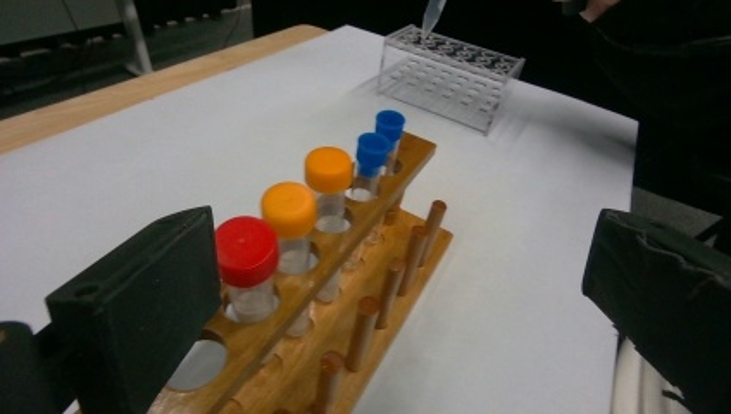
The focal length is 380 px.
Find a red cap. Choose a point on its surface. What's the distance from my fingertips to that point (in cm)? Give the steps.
Where the fingertips would meet: at (397, 232), depth: about 11.4 cm
Red cap: at (247, 252), depth: about 11.7 cm
Ahead = object depth - fingertip depth = 11.7 - 11.4 = 0.3 cm
Right of the fingertips: about -4.6 cm
Down from the fingertips: about 0.7 cm
Straight-line distance = sqrt(ahead^2 + right^2 + down^2) = sqrt(0.3^2 + (-4.6)^2 + 0.7^2) = 4.7 cm
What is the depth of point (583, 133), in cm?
47.9
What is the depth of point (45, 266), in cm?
25.0
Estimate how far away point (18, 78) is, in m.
1.575
